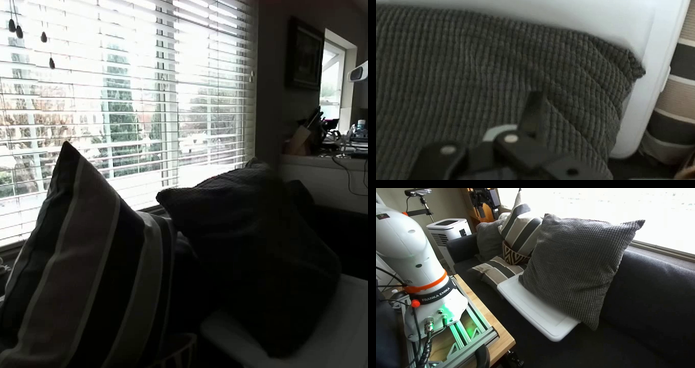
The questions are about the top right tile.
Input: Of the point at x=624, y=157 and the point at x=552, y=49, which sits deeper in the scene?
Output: Farther: the point at x=624, y=157
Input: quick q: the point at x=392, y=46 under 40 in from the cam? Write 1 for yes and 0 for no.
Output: 1
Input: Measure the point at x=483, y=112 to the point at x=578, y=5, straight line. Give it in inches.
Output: ~9.8 in
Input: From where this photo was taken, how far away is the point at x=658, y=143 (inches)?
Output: That's 30.4 in.
